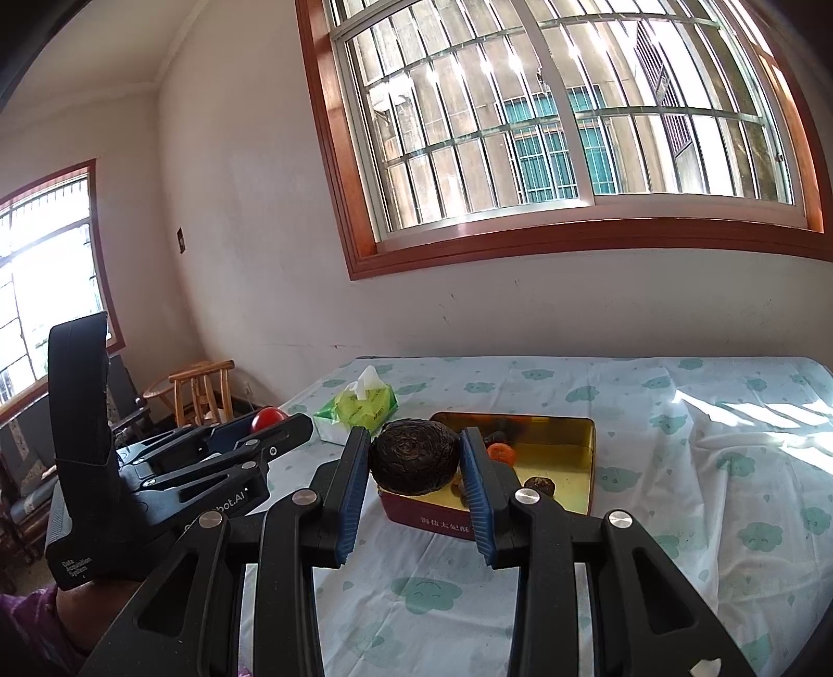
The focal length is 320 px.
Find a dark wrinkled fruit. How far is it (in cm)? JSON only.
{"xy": [413, 458], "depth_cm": 11.1}
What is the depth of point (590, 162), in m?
0.682
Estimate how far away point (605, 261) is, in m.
0.619
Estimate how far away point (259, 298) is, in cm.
149.3
